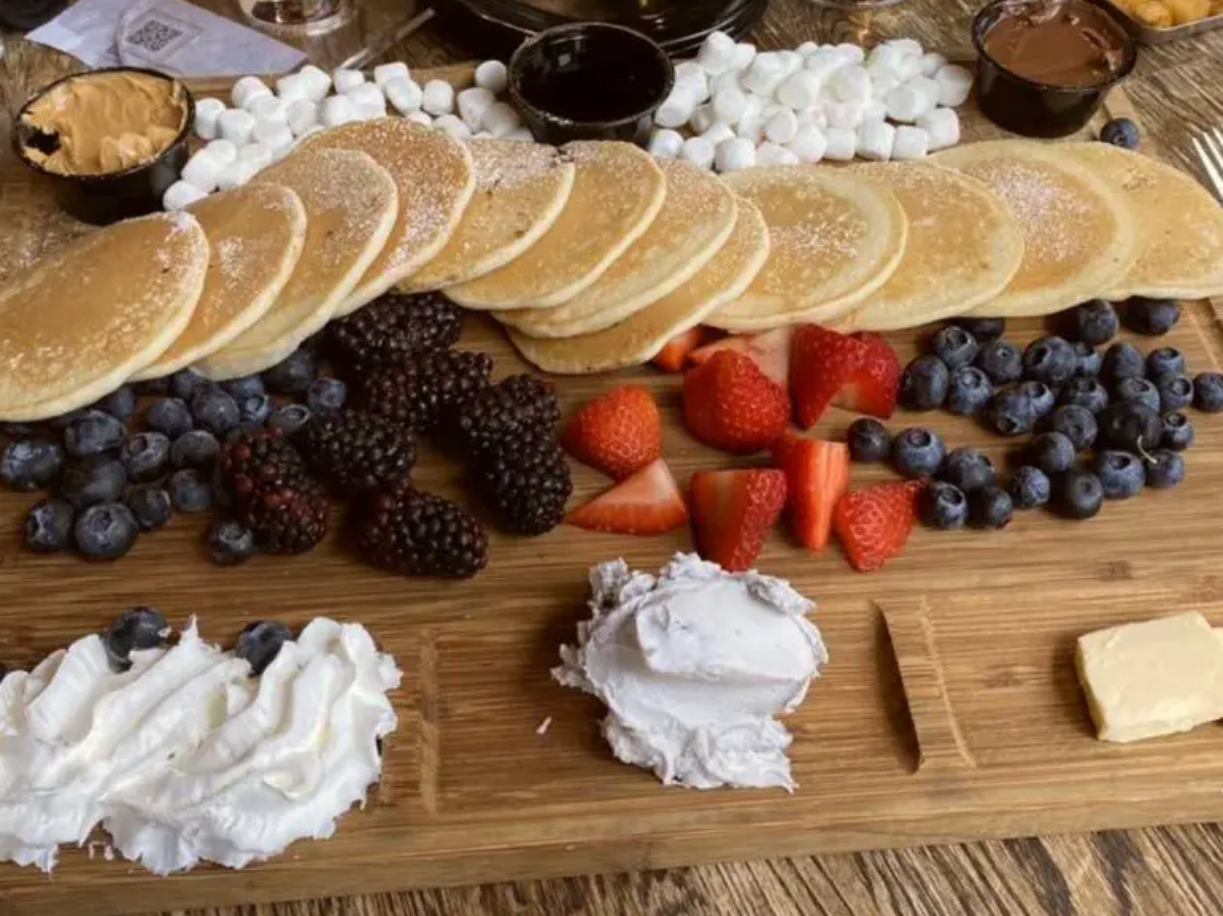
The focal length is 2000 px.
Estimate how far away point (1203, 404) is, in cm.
61.0
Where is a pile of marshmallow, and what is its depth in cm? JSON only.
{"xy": [809, 105], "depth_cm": 69.4}
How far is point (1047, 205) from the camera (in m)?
0.636
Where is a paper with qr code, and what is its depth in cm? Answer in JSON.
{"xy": [159, 35], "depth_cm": 72.5}
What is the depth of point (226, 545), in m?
0.552
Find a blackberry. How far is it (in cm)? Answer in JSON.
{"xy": [420, 535], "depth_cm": 54.7}
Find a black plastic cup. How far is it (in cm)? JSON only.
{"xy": [115, 184], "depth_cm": 62.8}
